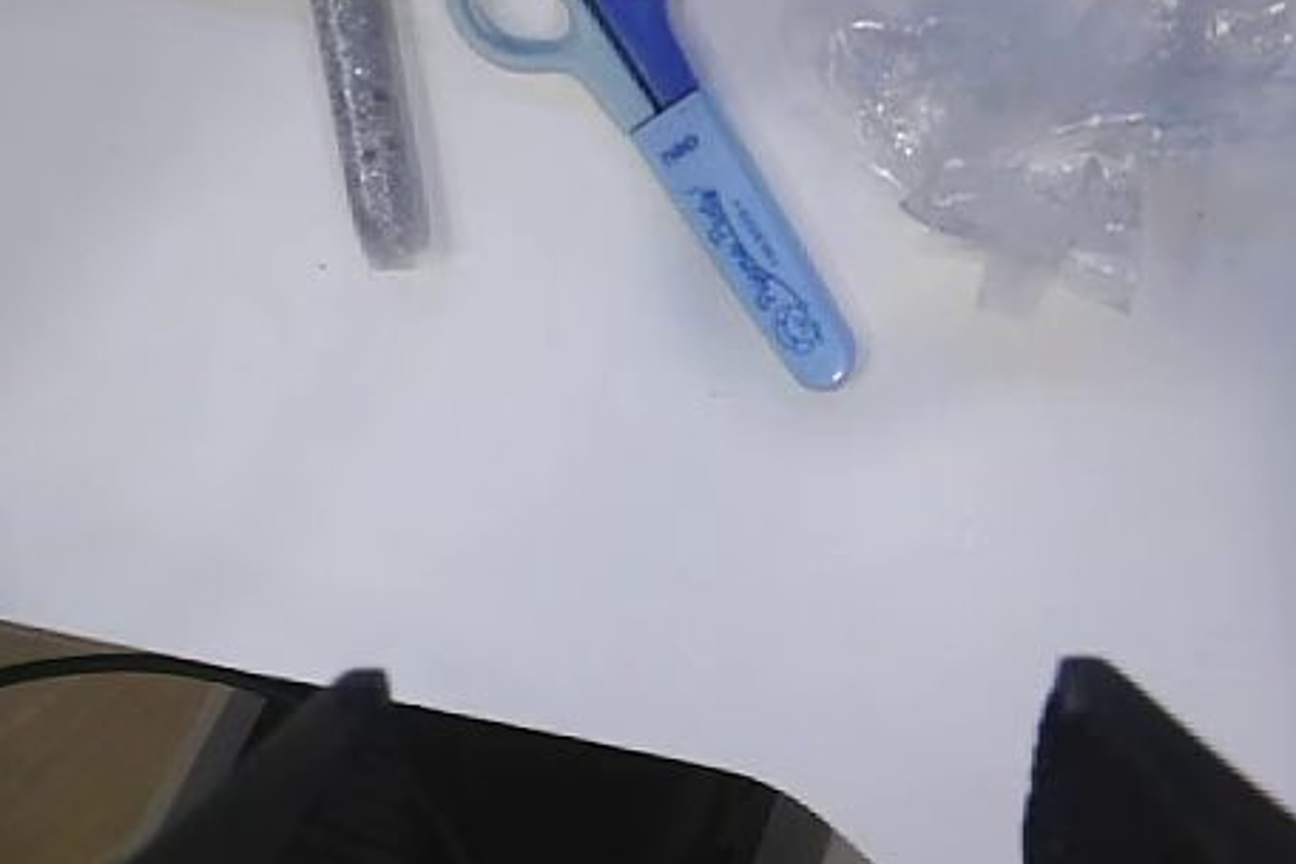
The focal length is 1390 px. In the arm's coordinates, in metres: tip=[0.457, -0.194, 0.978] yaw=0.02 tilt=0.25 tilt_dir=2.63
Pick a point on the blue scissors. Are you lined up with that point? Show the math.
Blue scissors: at (657, 98)
Going straight down, the gripper lands at: (877, 270)
Error right in the picture ≈ -0.046 m
Error up in the picture ≈ 0.036 m
Picture right, in the arm's axes = (cos(yaw), sin(yaw)) = (cos(0.02), sin(0.02)) = (1.000, 0.020)
Picture up, in the arm's axes = (-sin(yaw), cos(yaw)) = (-0.020, 1.000)
Move = error right × picture right + error up × picture up = -0.046 × (1.000, 0.020) + 0.036 × (-0.020, 1.000) = (-0.047, 0.035) m
New position = tip + move = (0.457, -0.194) + (-0.047, 0.035) = (0.410, -0.159) m
Distance to move = √((-0.047)² + 0.035²) = 0.059 m
Lined up (within 0.02 m)? 0.059 ≥ 0.02, so no
